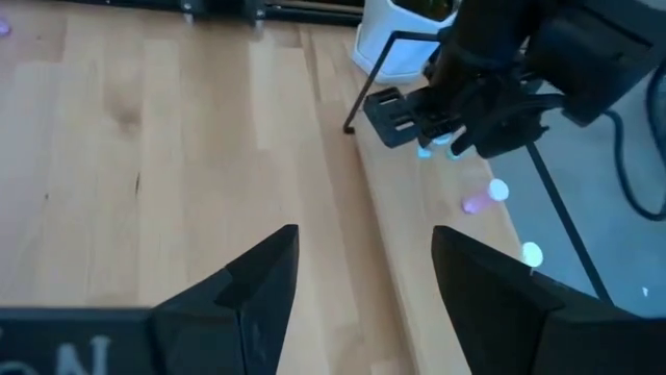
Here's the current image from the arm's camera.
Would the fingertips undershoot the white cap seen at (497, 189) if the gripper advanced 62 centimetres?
No
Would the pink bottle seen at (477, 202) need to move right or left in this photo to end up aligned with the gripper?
Left
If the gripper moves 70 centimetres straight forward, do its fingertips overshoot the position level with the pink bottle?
Yes
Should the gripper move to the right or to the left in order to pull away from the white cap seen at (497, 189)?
Left
